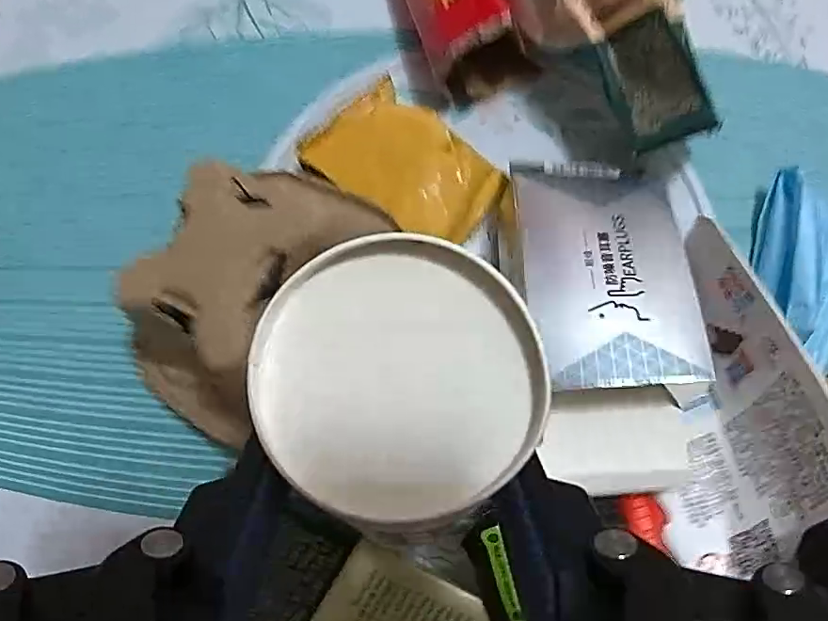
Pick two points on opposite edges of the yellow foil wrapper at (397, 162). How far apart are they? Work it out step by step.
Physical size ≈ 7.1 cm
Endpoints: (338, 115), (476, 225)
Size in pixels = sqrt((476 - 338)^2 + (225 - 115)^2) = 176 px
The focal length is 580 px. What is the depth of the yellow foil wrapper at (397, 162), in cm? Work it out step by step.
Depth = focal length * physical size / size in pixels = 580 * 7.1 / 176 = 23.4 cm
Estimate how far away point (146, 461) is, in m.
0.21
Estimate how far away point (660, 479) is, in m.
0.16
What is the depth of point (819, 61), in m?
0.28
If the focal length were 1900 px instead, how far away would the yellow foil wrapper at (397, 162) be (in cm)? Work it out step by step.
Depth = focal length * physical size / size in pixels = 1900 * 7.1 / 176 = 76.6 cm
